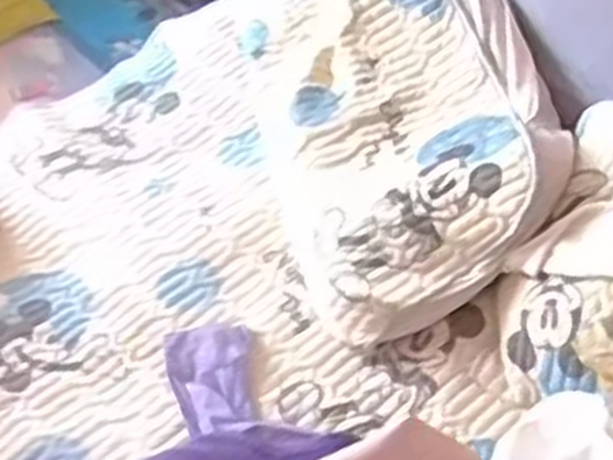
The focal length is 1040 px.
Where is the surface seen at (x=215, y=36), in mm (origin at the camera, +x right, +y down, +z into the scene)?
(-137, -294, 1586)

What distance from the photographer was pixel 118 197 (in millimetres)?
1406

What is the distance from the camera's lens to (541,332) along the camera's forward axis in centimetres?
113.0

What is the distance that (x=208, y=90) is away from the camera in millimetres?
1521

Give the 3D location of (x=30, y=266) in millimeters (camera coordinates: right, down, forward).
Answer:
(-355, 48, 1371)

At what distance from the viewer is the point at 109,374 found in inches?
48.76

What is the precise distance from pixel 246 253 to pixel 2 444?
367 millimetres

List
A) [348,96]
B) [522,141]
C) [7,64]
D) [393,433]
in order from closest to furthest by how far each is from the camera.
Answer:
1. [393,433]
2. [522,141]
3. [348,96]
4. [7,64]

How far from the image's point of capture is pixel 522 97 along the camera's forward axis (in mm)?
1319

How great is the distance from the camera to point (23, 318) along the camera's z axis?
1310mm

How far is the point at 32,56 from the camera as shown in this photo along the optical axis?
2.33 m

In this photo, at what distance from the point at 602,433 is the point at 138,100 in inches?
33.78

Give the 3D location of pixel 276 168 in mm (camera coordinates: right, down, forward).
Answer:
(-39, -82, 1391)

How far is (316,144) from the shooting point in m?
1.38

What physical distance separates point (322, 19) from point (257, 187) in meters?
0.27

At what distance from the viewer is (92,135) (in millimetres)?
1478

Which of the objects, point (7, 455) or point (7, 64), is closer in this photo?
point (7, 455)

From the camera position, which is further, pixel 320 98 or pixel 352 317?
pixel 320 98

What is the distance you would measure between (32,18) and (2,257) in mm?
1206

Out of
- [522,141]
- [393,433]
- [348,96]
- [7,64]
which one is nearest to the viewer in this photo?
[393,433]

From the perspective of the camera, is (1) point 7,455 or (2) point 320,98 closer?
(1) point 7,455

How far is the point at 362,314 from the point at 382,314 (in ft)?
0.10

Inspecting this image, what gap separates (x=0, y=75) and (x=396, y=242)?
4.556 feet
